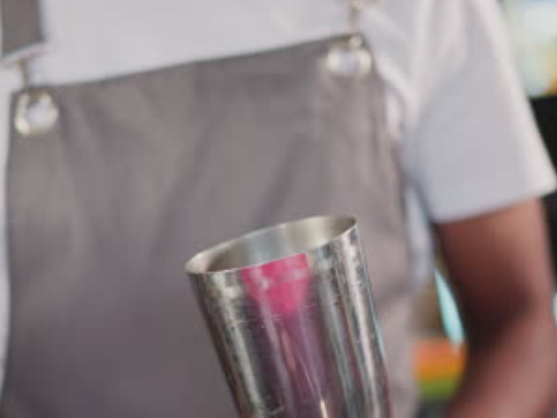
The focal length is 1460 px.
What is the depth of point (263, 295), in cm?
73.8
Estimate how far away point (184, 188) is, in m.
1.116
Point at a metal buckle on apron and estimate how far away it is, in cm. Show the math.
Pixel: (34, 105)
Edge pixels: (25, 59), (40, 134)
Apparent span = √((40 - 25)² + (134 - 59)²) = 76 px
Physical span ≈ 5.8 cm
Distance = focal length · physical span / apparent span = 1460 · 5.8 / 76 = 111.4 cm
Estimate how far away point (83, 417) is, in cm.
113.0
